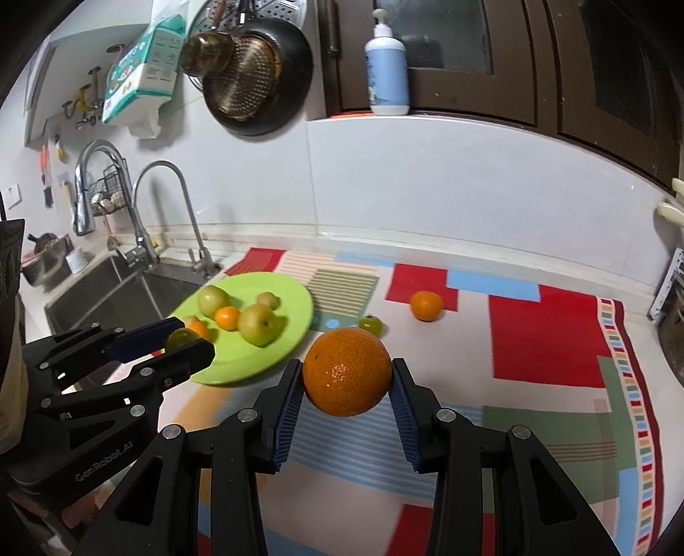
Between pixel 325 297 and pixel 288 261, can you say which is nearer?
pixel 325 297

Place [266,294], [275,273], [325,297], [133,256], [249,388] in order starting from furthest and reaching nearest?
1. [133,256]
2. [275,273]
3. [325,297]
4. [266,294]
5. [249,388]

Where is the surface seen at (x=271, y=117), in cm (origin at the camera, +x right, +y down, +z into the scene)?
(-11.8, -28.0, 33.8)

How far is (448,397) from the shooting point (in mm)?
236

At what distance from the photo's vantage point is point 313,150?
0.379 meters

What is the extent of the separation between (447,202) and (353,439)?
0.339 m

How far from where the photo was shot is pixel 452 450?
61 mm

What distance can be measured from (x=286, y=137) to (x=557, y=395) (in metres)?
0.533

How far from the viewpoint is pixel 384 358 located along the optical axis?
104 mm

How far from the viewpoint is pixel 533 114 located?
0.876 feet

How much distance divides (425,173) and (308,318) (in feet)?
0.868

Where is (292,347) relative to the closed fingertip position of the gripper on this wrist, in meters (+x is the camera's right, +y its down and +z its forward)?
(-0.060, 0.022, 0.153)

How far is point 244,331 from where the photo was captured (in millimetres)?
284

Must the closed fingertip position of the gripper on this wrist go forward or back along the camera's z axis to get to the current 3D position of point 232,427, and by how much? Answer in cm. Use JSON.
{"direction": "back", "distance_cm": 5.9}

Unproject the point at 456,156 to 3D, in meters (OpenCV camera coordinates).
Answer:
(0.156, -0.195, 0.313)

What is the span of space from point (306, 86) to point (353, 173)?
166 millimetres

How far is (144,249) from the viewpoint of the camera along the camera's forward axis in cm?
54.6

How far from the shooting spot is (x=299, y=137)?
1.221 ft

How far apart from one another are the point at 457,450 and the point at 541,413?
0.234m

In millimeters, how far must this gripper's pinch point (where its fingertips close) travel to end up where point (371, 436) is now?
124

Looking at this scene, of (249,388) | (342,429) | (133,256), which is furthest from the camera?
(133,256)

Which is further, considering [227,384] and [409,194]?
[409,194]

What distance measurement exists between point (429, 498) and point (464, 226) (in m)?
0.363

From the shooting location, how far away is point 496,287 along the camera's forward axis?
1.177 ft

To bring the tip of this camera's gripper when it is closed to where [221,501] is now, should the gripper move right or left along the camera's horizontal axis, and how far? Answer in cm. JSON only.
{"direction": "left", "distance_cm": 3.0}

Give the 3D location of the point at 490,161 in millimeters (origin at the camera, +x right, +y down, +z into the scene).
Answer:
(204, -187, 297)
